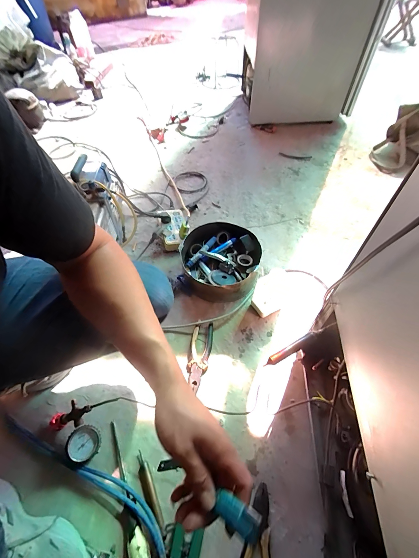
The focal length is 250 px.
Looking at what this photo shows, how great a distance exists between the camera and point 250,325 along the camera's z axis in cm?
69.0

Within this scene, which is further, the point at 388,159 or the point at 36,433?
the point at 388,159

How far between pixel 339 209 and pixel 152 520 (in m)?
1.072

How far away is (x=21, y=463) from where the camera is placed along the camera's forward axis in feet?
1.710

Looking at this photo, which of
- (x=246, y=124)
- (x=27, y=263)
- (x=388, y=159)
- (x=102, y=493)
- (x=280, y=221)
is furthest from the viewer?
(x=246, y=124)

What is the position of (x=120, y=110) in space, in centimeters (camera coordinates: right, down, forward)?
(-56.4, -107.4, 157.8)

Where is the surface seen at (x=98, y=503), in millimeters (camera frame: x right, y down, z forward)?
(-217, 442, 487)

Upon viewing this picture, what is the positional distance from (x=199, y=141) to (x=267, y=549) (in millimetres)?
1493

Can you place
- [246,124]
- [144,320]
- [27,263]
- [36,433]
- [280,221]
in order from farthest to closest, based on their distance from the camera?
[246,124]
[280,221]
[36,433]
[27,263]
[144,320]

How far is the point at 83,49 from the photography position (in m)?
1.904

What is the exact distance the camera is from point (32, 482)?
0.504 metres

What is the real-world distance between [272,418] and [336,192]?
91.5 cm

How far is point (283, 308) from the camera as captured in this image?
0.729m

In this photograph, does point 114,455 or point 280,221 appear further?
point 280,221

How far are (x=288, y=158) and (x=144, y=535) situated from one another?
4.510ft

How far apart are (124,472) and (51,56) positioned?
2.163m

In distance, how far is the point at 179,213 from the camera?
0.922 meters

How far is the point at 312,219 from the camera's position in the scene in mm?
945

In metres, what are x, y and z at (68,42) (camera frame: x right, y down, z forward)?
(-1.063, -1.787, 1.872)

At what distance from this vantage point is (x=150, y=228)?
94.1cm

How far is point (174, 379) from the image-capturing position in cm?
29.3

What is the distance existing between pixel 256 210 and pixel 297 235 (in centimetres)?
19.3

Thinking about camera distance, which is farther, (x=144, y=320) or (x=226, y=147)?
(x=226, y=147)
